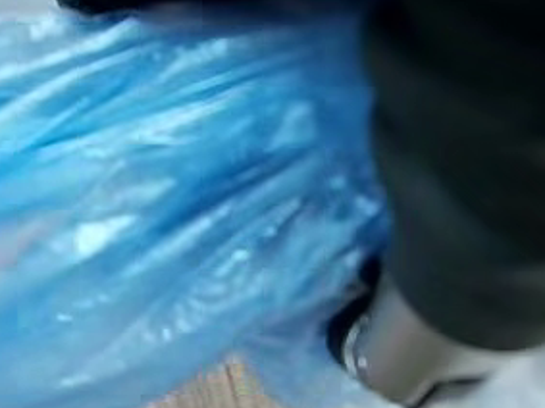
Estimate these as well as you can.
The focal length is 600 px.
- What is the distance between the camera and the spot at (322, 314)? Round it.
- 11 centimeters.
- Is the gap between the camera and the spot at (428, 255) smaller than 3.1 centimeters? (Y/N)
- N.
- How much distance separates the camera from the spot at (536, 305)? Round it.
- 7 centimeters.
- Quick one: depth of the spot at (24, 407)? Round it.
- 10 centimeters.
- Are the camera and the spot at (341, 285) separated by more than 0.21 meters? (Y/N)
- N.
